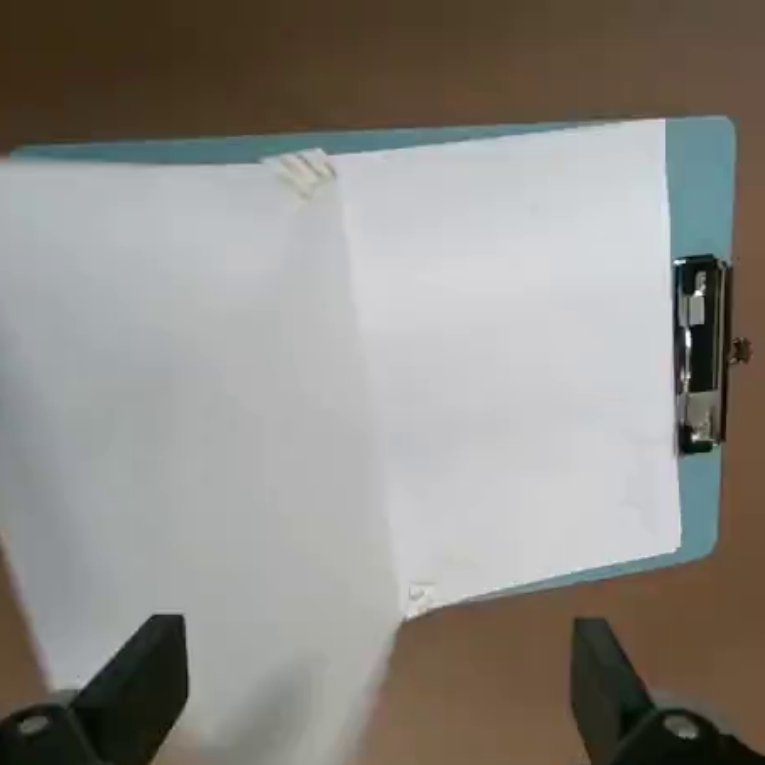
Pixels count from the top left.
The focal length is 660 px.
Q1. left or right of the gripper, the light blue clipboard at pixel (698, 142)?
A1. Right.

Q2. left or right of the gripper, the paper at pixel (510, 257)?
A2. Right.

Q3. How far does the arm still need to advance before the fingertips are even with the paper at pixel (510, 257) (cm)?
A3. Approximately 15 centimetres.

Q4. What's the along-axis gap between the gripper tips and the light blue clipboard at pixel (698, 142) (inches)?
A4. Approximately 7 inches.

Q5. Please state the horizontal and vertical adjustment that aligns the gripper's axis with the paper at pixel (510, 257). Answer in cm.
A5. 5 centimetres right / 10 centimetres up.

